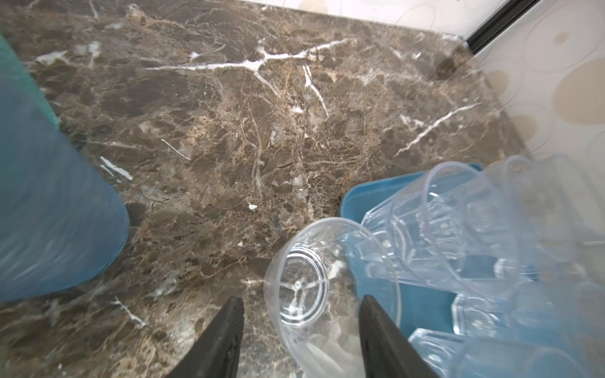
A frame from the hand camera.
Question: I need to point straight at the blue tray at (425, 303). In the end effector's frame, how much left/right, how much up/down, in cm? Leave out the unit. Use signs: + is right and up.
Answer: [12.6, -10.5]

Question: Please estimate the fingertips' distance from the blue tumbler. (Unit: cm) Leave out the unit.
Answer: 9.9

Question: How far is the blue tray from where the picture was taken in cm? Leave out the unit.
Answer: 21.2

